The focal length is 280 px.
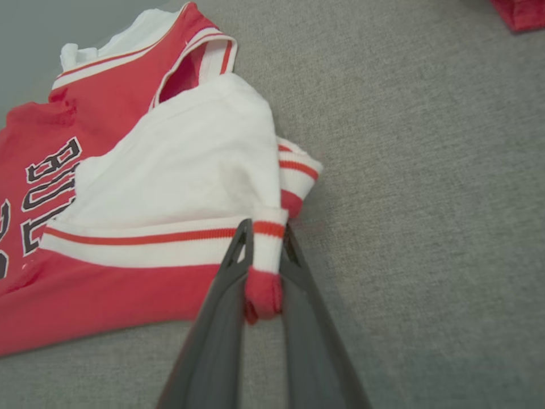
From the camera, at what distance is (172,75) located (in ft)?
0.598

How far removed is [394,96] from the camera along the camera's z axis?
13.9 centimetres

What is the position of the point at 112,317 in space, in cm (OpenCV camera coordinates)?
(-7.9, 5.7, 13.3)

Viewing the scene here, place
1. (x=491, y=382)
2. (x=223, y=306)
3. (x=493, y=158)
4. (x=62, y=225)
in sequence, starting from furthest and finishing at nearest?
(x=62, y=225), (x=493, y=158), (x=491, y=382), (x=223, y=306)

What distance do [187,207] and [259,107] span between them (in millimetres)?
60

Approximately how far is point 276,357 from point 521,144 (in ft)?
0.425

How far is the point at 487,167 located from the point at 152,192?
14.5 cm

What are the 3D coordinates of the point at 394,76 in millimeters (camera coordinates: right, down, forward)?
(61, -64, 143)

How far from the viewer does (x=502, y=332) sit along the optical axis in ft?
0.318

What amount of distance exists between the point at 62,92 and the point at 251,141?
0.699ft

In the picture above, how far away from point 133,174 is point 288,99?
0.095 m

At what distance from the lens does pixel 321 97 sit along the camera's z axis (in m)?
0.152

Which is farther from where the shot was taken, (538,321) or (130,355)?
(130,355)

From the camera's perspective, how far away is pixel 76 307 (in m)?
0.139

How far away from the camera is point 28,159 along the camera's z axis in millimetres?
224

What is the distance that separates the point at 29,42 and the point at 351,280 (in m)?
0.867

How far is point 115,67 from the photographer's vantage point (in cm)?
21.2

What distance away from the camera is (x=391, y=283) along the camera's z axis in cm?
11.2

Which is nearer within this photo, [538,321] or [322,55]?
[538,321]

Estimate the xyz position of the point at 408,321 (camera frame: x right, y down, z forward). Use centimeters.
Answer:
(5.0, 4.3, 10.6)

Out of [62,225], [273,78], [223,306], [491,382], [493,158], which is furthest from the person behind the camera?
[273,78]

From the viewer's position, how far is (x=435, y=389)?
9.7 cm

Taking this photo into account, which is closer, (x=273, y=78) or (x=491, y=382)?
(x=491, y=382)
